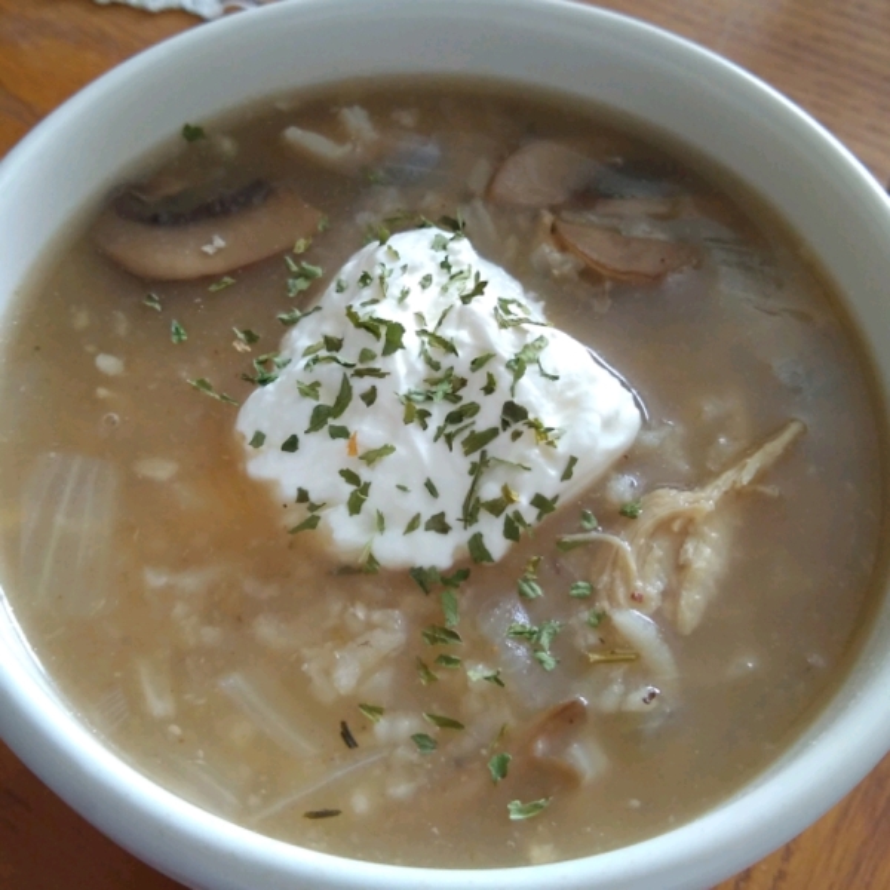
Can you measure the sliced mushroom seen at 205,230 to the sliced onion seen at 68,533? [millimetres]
Around 57 mm, point to point.

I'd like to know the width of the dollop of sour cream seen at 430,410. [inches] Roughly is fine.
The dollop of sour cream seen at 430,410: about 2 in.

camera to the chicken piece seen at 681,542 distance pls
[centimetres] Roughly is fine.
24 cm.

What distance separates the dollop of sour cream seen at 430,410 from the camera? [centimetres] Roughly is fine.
24 cm or so.

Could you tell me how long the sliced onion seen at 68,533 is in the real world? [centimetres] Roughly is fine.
Approximately 2 cm.

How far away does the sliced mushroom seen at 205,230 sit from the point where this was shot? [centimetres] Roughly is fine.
Looks like 27 cm.

